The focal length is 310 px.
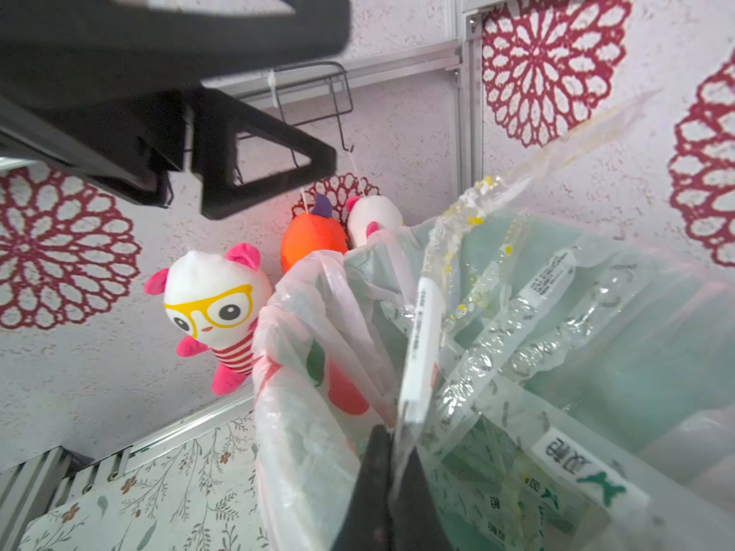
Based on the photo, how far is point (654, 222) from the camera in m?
0.298

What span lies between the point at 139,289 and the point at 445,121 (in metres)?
0.497

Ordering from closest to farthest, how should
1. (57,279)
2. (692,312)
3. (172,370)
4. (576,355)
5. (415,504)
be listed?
(415,504) → (692,312) → (576,355) → (57,279) → (172,370)

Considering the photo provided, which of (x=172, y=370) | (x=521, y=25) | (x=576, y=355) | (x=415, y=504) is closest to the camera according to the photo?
(x=415, y=504)

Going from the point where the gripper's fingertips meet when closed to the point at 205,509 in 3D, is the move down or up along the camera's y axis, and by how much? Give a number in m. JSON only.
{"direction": "down", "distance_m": 0.205}

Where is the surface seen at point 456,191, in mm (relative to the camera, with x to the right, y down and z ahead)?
(164, -142, 546)

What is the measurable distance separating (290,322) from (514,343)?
0.134 meters

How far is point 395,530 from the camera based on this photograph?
0.062 meters

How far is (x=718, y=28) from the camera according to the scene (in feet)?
0.700

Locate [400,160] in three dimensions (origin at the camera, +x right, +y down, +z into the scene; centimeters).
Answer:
(5.4, -16.8, 47.9)

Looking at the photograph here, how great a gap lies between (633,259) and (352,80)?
1.188ft

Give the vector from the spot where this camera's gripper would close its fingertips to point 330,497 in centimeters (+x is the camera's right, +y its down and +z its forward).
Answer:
(-2.0, 2.2, 1.2)

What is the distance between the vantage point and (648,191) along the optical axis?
293 mm

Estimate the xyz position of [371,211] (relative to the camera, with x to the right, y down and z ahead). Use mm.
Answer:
(8, -81, 417)

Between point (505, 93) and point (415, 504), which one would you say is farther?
point (505, 93)

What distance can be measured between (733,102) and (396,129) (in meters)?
0.347

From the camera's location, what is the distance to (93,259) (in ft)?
1.347

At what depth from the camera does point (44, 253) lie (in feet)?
1.284

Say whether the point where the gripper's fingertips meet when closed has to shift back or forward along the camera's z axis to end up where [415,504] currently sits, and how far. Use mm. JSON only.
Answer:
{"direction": "back", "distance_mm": 31}

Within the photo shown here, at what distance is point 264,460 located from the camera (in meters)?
0.125

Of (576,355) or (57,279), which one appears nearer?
(576,355)

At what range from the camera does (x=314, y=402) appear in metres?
0.147

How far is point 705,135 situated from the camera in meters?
0.240

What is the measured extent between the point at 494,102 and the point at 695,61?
241 millimetres

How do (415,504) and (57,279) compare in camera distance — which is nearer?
(415,504)

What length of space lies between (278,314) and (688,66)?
14.81 inches

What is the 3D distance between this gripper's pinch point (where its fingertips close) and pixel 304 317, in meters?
0.106
